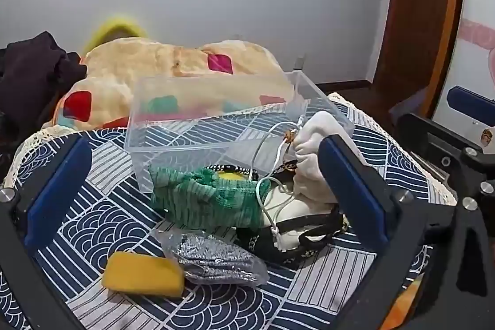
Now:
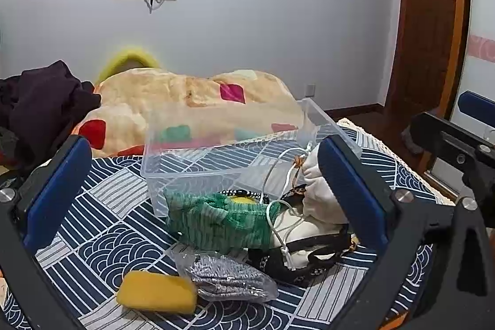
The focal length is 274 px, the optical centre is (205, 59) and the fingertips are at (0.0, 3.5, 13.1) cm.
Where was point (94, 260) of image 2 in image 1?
[79, 240]
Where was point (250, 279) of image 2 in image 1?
[239, 261]
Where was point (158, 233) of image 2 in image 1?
[143, 210]
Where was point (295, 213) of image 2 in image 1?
[285, 190]
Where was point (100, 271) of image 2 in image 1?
[85, 252]
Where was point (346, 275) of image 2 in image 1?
[337, 257]
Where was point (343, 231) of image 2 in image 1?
[335, 211]
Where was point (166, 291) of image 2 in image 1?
[153, 273]
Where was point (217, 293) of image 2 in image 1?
[205, 276]
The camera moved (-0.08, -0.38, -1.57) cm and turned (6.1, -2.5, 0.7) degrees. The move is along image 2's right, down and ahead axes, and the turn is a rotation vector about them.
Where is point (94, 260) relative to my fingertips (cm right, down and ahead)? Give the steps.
Same point in image 1: (79, 240)
Lens distortion: too large to triangulate
Depth by eye ≈ 20.7 cm
Right of the camera ≈ -11.4 cm
Down from the camera ≈ 20.7 cm
Offset = (right, down, depth) - fingertips = (-11.4, 20.7, 20.7) - (0.0, 3.5, 13.1) = (-11.4, 17.2, 7.6) cm
Between the fingers? no
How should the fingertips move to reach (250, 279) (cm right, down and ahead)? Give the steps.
Same point in image 1: (239, 261)
Lens distortion: too large to triangulate
Depth by eye ≈ 16.9 cm
Right of the camera ≈ 3.7 cm
Down from the camera ≈ 18.2 cm
Offset = (right, down, depth) - fingertips = (3.7, 18.2, 16.9) - (0.0, 3.5, 13.1) = (3.7, 14.7, 3.8) cm
Between the fingers? no
